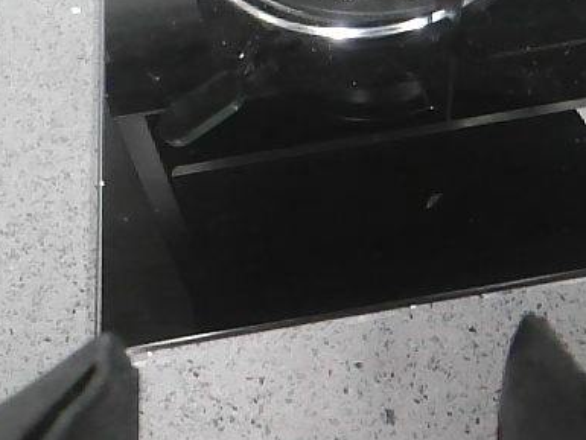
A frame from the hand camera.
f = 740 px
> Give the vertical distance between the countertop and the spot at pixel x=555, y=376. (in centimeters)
Approximately 17.4 cm.
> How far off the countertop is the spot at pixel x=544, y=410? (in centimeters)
Approximately 17.0 cm.
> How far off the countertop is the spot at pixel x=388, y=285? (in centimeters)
Approximately 0.0 cm.
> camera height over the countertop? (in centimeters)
Approximately 27.3 cm.
